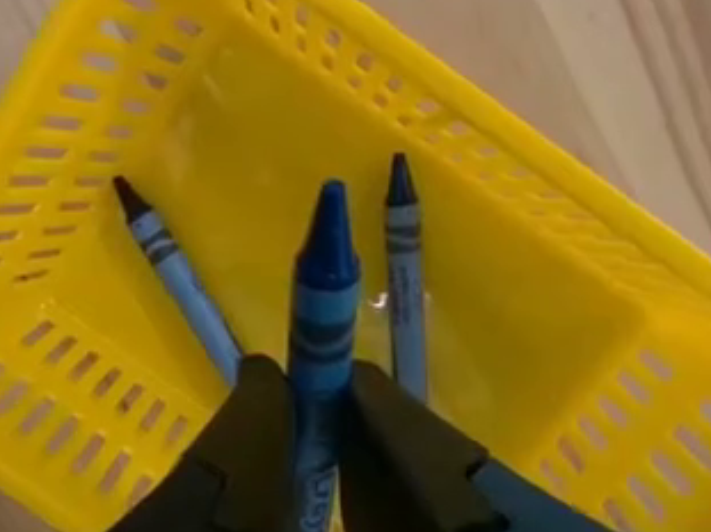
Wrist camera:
Question: quick check: the blue crayon at (321, 348) or point (638, 252) closer to cam?
Answer: the blue crayon at (321, 348)

Question: I'm trying to figure out if point (625, 129) or point (414, 462) is closer to the camera. Which?
Answer: point (414, 462)

Question: In this picture, how far from the camera is point (5, 389)?
Answer: ~6.0 inches

Question: Which of these two is further from the camera: point (142, 23), point (472, 320)?
Answer: point (472, 320)

Question: Find out if point (408, 78) is farther than 10 inches from the camera
Answer yes or no.
Answer: no

